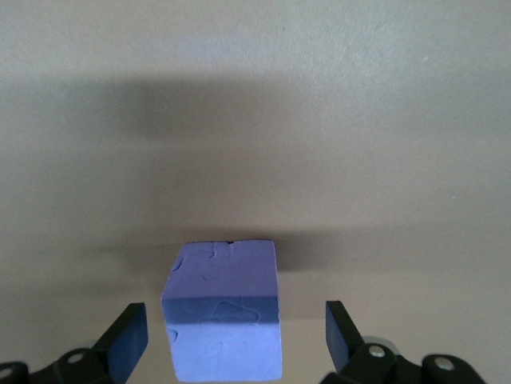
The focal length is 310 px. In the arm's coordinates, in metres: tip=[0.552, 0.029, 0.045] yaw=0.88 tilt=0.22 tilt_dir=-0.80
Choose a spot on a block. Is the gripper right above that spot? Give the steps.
Block: at (224, 320)
Spot straight below the gripper: (237, 305)
Offset right in the picture ≈ -0.004 m
Offset up in the picture ≈ 0.008 m (measured in the arm's xy plane; from this camera angle, the point appears below the landing spot)
Picture right, in the arm's axes = (cos(yaw), sin(yaw)) = (cos(0.88), sin(0.88)) = (0.637, 0.771)
Picture up, in the arm's axes = (-sin(yaw), cos(yaw)) = (-0.771, 0.637)
Move = offset right · picture right + offset up · picture up = -0.004 · (0.637, 0.771) + 0.008 · (-0.771, 0.637) = (-0.009, 0.002) m
New position = tip + move = (0.552, 0.029) + (-0.009, 0.002) = (0.543, 0.031) m
Distance to move = √((-0.009)² + 0.002²) = 0.009 m
Lined up (within 0.02 m)? 0.009 < 0.02, so yes
